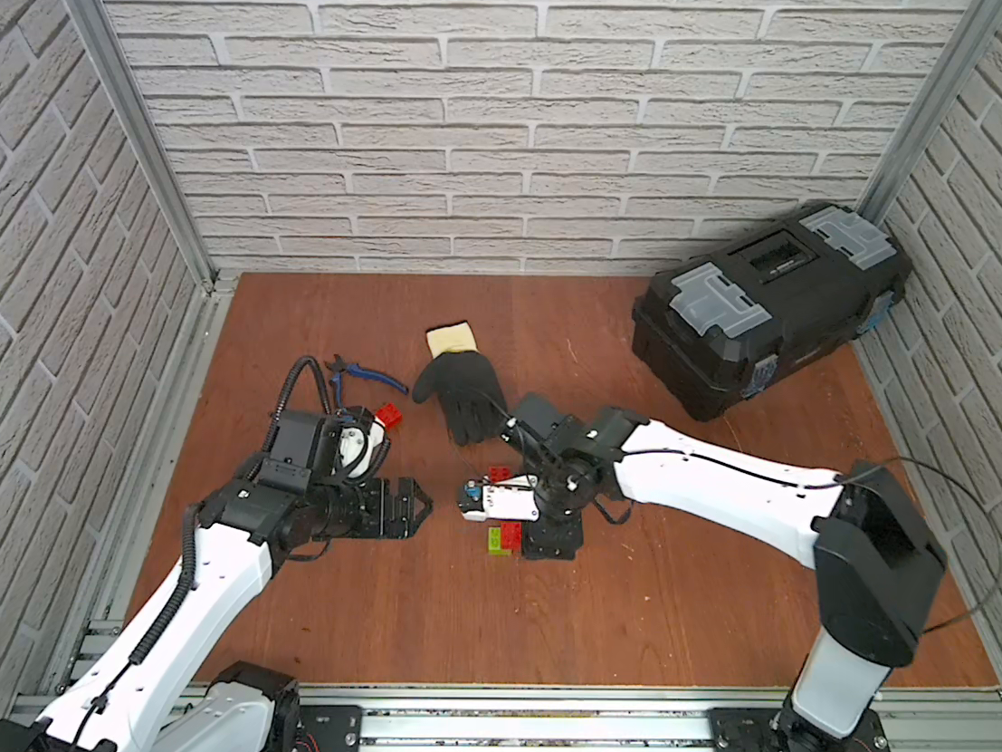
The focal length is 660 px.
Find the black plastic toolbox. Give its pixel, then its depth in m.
(720, 325), 0.925 m
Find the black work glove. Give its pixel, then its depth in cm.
(462, 380), 107.9 cm
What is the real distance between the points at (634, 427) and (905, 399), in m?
0.701
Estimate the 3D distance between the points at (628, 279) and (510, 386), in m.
0.336
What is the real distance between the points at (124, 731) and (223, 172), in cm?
89.7
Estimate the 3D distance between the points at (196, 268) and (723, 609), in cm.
105.0
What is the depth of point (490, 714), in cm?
78.6
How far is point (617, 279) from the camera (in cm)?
123.5
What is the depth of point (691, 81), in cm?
97.9
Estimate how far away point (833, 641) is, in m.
0.504
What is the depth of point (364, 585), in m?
0.874
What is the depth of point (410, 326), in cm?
115.5
